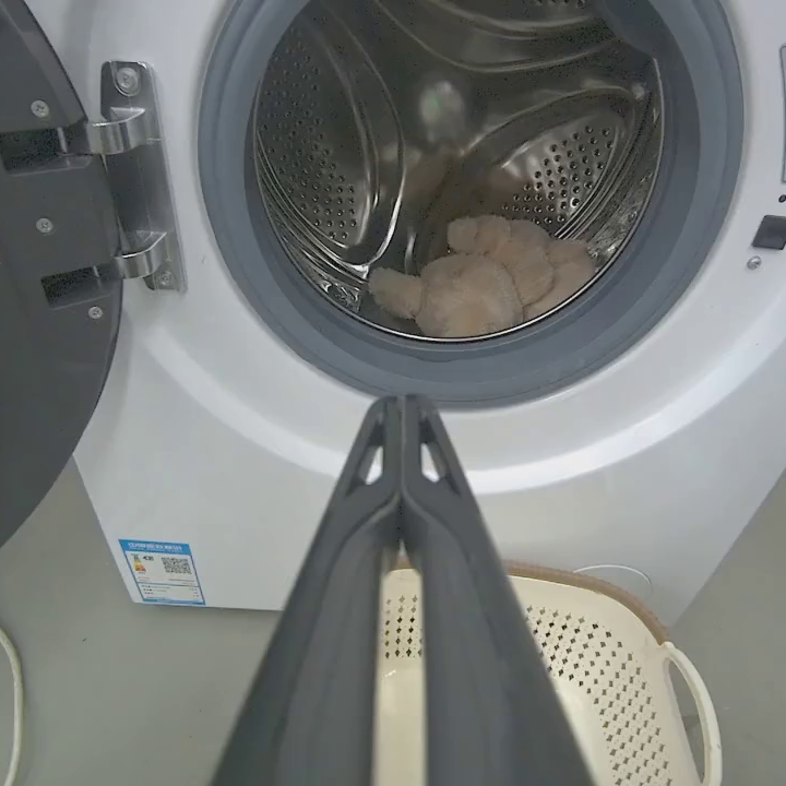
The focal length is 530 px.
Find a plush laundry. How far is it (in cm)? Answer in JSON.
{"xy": [479, 286], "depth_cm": 62.3}
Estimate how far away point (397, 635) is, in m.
0.524
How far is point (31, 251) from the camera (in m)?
0.279
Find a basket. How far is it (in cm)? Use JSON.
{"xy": [598, 656], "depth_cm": 52.9}
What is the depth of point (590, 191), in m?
0.712
